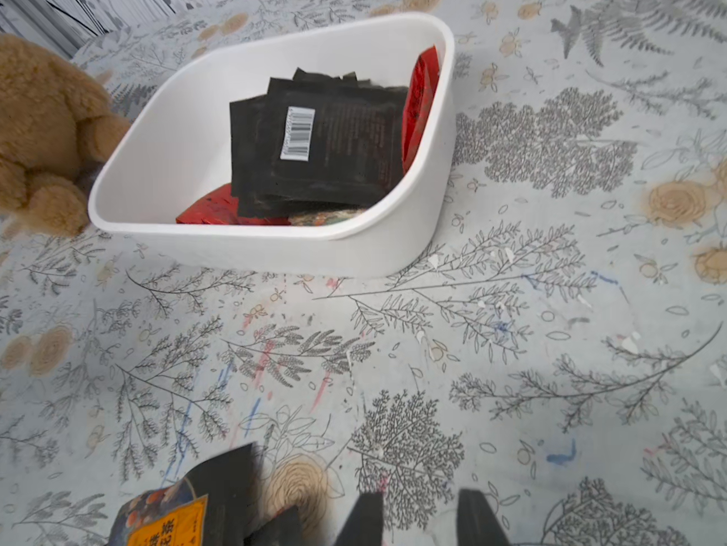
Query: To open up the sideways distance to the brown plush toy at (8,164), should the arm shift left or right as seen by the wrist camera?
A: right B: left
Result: A
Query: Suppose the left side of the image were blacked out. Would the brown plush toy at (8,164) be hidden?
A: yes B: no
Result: A
